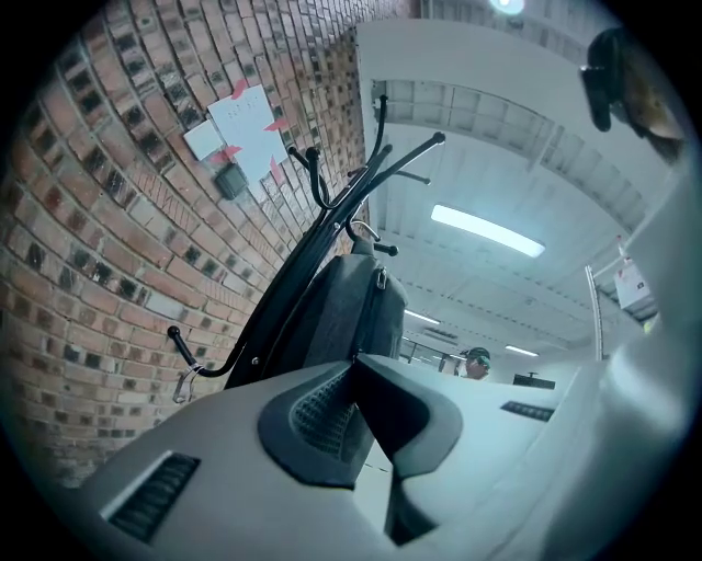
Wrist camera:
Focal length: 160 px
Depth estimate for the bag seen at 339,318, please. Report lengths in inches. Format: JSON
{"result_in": 5.5}
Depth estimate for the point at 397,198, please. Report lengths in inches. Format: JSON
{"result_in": 74.6}
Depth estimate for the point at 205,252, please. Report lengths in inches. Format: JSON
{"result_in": 16.3}
